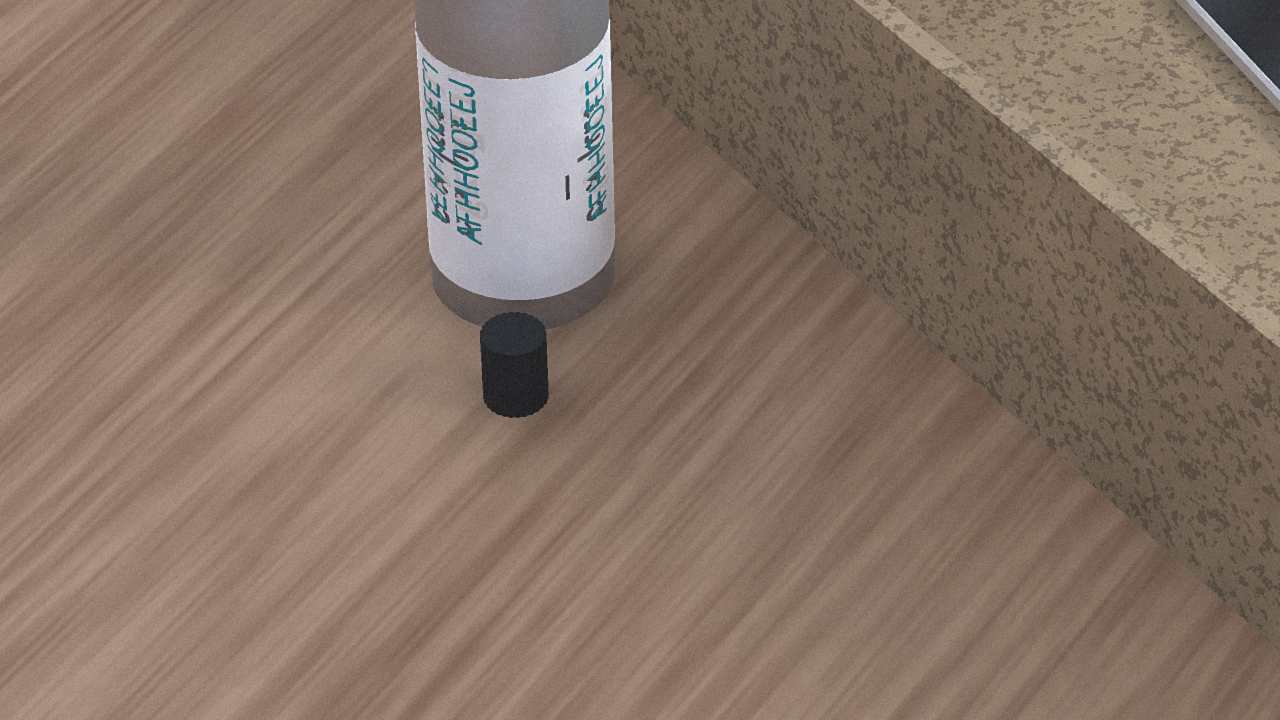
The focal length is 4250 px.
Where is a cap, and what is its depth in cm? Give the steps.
Location: (514, 364)
Endpoints: (512, 312), (516, 417)
Size in the image = sqrt((516 - 512)**2 + (417 - 312)**2) = 105 px
Real size ~ 3.6 cm
Distance = focal length * real size / size in the image = 4250 * 3.6 / 105 = 145.7 cm
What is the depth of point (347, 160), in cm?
157.2
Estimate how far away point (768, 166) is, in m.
1.541
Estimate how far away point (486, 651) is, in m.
1.382
